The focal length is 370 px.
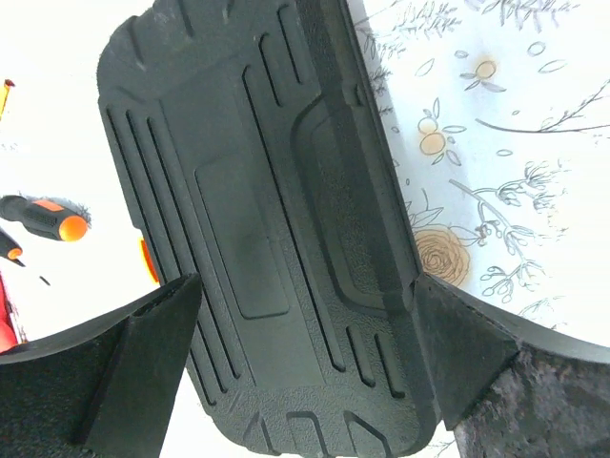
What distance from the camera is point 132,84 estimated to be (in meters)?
0.185

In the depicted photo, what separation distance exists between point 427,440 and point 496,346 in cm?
11.4

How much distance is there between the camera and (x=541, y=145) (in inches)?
7.09

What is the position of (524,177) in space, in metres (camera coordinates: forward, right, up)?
(0.186, 0.109, 0.028)

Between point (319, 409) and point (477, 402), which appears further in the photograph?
point (319, 409)

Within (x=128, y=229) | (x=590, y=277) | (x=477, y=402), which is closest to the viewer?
(x=477, y=402)

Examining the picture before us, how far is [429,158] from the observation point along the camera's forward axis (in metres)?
0.202

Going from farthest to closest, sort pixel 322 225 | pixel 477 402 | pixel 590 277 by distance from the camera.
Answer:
pixel 590 277 > pixel 322 225 > pixel 477 402

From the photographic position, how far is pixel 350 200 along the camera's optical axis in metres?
0.155

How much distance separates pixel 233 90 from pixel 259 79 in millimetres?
14

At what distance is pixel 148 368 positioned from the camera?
0.100 meters

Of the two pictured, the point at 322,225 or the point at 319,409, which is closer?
the point at 322,225

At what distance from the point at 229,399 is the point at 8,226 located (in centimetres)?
31.4

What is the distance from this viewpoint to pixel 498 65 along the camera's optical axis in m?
0.180

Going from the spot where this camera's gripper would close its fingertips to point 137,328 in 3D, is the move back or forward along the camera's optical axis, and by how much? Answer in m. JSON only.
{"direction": "back", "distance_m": 0.056}

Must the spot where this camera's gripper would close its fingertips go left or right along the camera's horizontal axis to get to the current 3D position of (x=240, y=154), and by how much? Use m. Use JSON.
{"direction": "left", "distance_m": 0.030}

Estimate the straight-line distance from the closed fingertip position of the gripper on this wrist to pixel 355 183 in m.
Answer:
0.044

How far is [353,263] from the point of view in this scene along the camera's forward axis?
0.160 metres

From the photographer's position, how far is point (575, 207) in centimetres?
18.0

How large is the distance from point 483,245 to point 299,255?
10.3cm

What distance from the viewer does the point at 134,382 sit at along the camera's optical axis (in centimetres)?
9.2

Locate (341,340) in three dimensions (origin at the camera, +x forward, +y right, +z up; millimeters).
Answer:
(171, 15, -49)

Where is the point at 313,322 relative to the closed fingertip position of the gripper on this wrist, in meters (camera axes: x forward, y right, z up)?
(0.026, 0.003, -0.023)

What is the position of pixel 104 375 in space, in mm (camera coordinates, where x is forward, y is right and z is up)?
(79, -44, -30)

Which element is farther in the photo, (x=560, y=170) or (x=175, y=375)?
(x=560, y=170)

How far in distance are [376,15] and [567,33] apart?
9.0 centimetres

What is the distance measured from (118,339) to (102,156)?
0.259 meters
